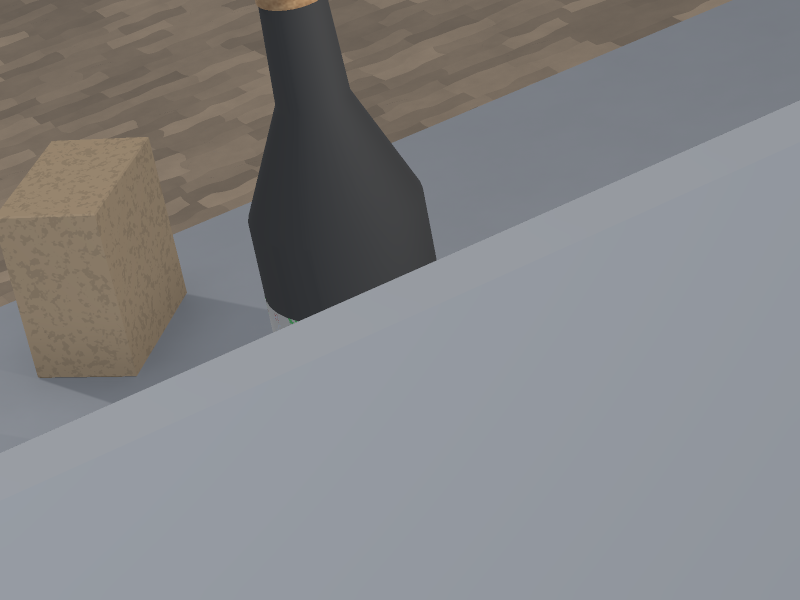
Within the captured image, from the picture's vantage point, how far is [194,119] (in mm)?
3600

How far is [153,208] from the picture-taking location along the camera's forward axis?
4.664 ft

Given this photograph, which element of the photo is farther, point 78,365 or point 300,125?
point 78,365

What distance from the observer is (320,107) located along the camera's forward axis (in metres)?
1.08

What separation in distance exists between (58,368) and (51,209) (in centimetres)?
9.5

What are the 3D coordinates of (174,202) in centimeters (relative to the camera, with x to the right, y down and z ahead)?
(-29.1, -12.6, 339.0)

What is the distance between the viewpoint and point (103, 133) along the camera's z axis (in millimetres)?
3612

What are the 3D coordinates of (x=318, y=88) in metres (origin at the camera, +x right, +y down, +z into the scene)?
(-0.033, -0.087, 1.075)

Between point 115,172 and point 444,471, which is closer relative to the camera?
point 444,471

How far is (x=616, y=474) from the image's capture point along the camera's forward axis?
720 mm

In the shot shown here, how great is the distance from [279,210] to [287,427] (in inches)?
17.32

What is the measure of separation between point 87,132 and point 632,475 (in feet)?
9.70

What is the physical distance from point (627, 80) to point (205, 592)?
982mm

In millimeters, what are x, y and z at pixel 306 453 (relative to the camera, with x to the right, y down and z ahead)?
(-24, 39, 664)

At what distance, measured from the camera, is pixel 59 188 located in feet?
4.53

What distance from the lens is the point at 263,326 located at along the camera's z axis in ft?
4.66

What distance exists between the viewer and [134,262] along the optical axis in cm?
139.5

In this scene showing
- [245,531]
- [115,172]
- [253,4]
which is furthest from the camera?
[253,4]

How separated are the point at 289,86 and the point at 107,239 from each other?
0.31 metres

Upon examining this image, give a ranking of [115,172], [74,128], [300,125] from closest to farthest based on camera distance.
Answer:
[300,125] < [115,172] < [74,128]

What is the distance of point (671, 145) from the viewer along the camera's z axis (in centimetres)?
152.0

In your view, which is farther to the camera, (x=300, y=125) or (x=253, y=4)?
(x=253, y=4)

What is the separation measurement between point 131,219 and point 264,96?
224.6 cm
